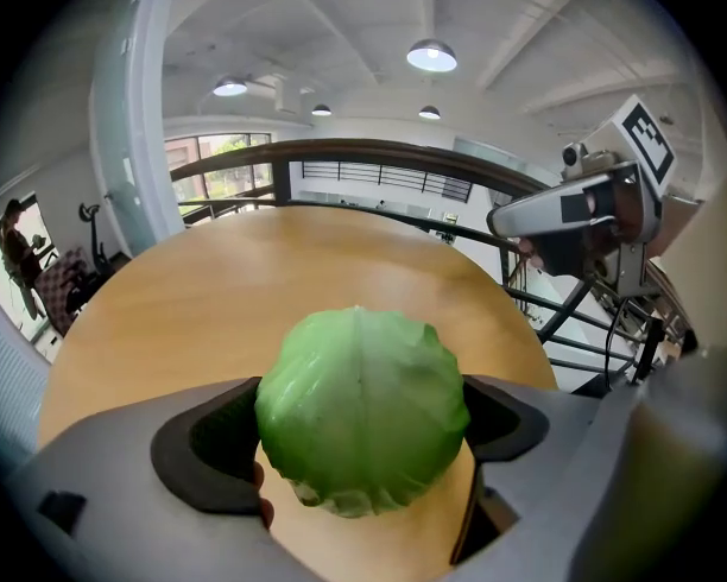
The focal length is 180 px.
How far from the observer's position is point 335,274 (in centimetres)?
29.7

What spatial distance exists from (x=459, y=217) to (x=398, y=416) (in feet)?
21.498

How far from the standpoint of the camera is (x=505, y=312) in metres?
0.245

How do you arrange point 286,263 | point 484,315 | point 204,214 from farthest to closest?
1. point 204,214
2. point 286,263
3. point 484,315

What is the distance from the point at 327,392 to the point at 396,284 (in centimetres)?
23.3

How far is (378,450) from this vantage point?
2.48 inches

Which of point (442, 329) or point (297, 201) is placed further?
point (297, 201)

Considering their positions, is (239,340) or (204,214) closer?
(239,340)

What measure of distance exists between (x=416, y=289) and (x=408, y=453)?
23.9cm

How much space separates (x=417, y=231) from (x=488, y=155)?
673.6 centimetres

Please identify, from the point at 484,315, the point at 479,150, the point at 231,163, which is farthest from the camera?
the point at 479,150

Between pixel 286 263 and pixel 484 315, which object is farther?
pixel 286 263

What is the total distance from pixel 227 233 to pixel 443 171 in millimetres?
636

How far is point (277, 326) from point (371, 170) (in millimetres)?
6539

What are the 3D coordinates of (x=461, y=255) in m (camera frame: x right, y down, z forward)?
(0.228, -0.082, 0.384)

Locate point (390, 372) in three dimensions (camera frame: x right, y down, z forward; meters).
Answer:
(0.012, 0.037, 0.076)

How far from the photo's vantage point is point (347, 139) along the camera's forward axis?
1.501ft

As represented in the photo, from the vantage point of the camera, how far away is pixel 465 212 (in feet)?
16.618

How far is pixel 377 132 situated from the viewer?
440.9 centimetres

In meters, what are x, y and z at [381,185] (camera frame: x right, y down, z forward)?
(0.631, -3.596, 5.592)

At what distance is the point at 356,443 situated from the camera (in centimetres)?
6.4

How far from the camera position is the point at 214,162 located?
23.15 inches

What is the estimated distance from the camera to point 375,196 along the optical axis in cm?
584.0
